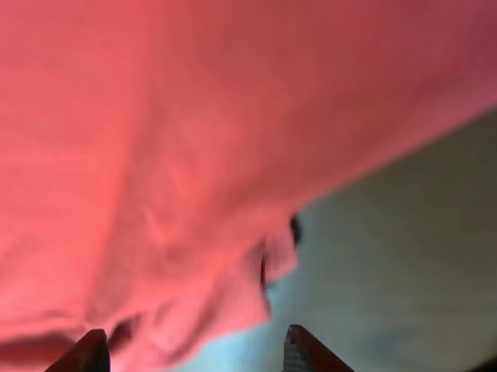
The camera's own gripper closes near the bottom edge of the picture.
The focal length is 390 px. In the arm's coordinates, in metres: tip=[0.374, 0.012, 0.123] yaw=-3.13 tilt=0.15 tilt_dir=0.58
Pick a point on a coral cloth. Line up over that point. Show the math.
Coral cloth: at (75, 149)
Spot straight below the gripper: (226, 161)
Error right in the image ≈ -0.084 m
Error up in the image ≈ 0.002 m
Image right, in the arm's axes = (cos(yaw), sin(yaw)) = (cos(-3.13), sin(-3.13)) = (-1.000, -0.012)
Image up, in the arm's axes = (-sin(yaw), cos(yaw)) = (0.012, -1.000)
Move = error right * image right + error up * image up = -0.084 * (-1.000, -0.012) + 0.002 * (0.012, -1.000) = (0.084, -0.001) m
Goal = tip + move = (0.374, 0.012) + (0.084, -0.001) = (0.458, 0.011) m
Length of the move = sqrt(0.084^2 + (-0.001)^2) = 0.084 m
Lined up before moving (within 0.02 m)? 0.084 >= 0.02, so no
